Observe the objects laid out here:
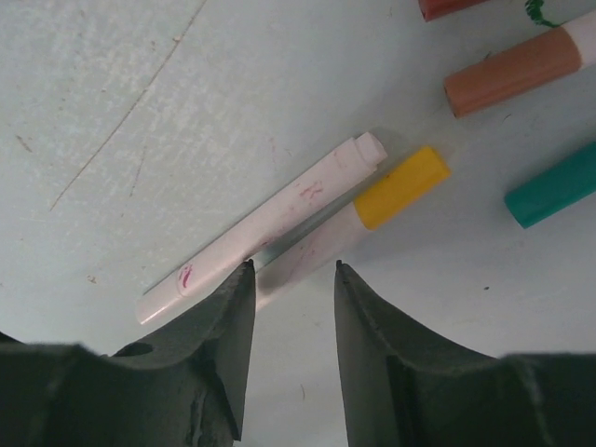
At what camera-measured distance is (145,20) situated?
10.9 centimetres

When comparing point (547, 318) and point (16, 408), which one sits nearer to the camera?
point (16, 408)

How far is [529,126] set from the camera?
11.8 cm

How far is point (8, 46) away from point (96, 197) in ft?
0.17

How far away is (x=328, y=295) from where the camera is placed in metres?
0.17

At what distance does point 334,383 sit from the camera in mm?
204

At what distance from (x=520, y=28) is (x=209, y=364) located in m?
0.11

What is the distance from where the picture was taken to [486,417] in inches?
1.44

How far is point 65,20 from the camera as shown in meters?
0.11

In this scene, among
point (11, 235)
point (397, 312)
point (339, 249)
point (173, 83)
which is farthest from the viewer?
point (11, 235)

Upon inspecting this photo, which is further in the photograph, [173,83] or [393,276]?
[393,276]

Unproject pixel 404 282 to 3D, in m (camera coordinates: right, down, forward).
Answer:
(0.042, 0.023, 0.159)

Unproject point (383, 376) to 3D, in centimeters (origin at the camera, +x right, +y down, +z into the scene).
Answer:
(1.3, 2.4, 6.2)

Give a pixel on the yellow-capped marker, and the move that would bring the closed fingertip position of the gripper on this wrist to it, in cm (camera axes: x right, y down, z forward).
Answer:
(399, 187), offset (3.3, -2.8, -2.6)

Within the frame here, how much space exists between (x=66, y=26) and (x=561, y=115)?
0.14 meters

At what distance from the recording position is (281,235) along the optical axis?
142 mm

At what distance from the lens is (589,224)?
13.7 centimetres

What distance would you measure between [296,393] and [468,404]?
18.7 cm
